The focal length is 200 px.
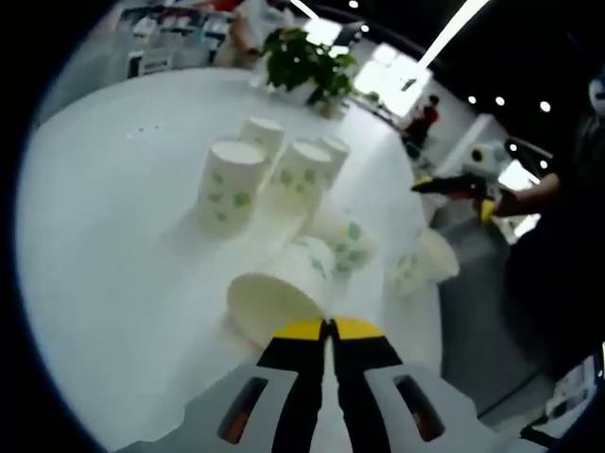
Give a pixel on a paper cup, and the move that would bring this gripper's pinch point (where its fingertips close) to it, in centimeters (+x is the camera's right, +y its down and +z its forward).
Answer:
(284, 293), offset (-1.9, -1.7, -1.9)

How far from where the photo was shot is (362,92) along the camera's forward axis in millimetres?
3878

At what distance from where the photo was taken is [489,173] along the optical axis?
0.25 meters

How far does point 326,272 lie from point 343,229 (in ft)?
0.20

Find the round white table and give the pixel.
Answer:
[113, 236]

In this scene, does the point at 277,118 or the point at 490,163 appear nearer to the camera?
the point at 490,163

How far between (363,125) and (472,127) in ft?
15.41

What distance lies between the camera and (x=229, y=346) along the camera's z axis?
12.9 cm

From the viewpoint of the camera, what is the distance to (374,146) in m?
0.73

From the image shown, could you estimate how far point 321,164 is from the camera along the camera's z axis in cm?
21.4

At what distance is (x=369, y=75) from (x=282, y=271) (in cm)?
557.0

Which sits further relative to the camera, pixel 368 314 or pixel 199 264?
pixel 368 314

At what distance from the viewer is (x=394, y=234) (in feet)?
1.17

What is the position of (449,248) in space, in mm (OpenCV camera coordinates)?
(174, 23, 239)

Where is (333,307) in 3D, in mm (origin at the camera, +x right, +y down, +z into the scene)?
(10, 79, 201)

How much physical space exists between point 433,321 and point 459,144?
5309mm

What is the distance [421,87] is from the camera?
358.7cm

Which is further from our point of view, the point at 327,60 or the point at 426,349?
the point at 327,60

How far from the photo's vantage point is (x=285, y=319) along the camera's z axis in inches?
4.38

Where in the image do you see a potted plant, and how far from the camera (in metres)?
[307, 61], 0.473 metres
